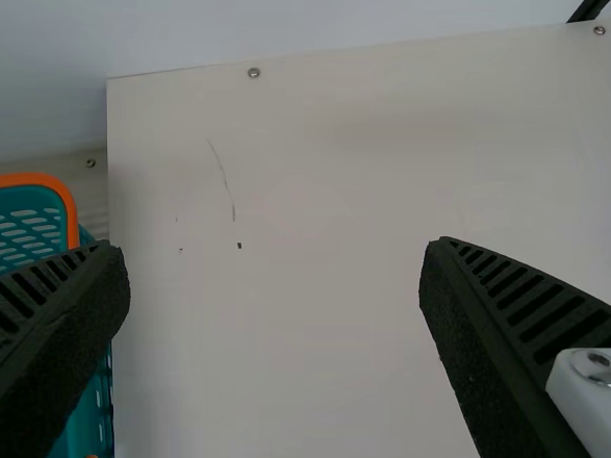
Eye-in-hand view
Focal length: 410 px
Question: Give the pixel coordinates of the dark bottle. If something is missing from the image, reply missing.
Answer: missing

Question: Is distance camera to the can smaller than 69 centimetres? If something is missing from the image, reply missing.
Answer: missing

Question: Where in the image can you see a teal basket? If something is missing from the image, reply missing.
Answer: (17, 232)

Question: what's the real distance point (478, 189) to point (277, 43)
[cm]
Answer: around 27.9 centimetres

